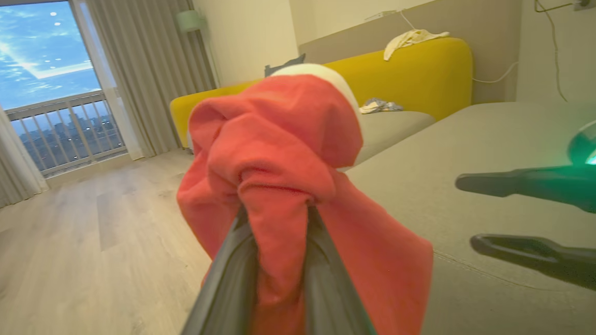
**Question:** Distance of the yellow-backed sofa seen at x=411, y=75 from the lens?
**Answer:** around 1.34m

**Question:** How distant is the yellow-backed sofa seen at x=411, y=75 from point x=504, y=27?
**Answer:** around 0.48m

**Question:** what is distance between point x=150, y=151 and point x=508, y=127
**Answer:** around 3.67m

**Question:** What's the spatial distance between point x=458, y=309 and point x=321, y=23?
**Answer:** around 2.31m

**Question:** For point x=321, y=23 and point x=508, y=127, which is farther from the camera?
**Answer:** point x=321, y=23

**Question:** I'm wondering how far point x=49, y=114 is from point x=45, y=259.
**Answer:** around 2.41m

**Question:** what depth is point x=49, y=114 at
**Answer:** around 2.70m

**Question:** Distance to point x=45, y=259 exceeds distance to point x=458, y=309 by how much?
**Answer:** around 0.84m

